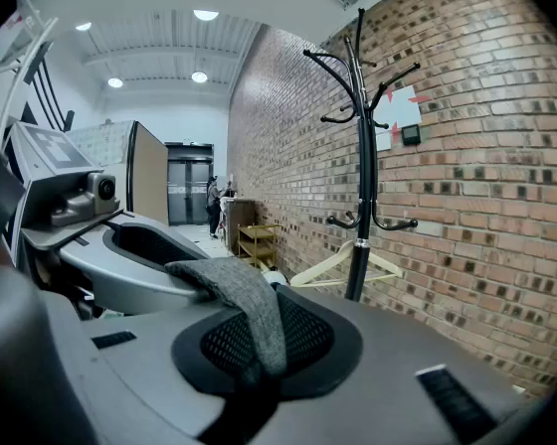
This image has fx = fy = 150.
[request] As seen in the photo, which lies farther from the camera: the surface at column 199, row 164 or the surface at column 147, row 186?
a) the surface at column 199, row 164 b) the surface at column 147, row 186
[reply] a) the surface at column 199, row 164
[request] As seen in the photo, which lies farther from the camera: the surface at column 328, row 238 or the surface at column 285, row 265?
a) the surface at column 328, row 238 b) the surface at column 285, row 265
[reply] b) the surface at column 285, row 265
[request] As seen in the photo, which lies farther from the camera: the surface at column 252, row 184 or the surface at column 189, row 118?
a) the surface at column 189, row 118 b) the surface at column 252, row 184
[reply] a) the surface at column 189, row 118
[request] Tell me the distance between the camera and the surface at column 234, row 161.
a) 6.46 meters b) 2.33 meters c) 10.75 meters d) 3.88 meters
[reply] d) 3.88 meters
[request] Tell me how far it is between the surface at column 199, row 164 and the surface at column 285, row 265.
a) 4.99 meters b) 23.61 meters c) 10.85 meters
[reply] a) 4.99 meters
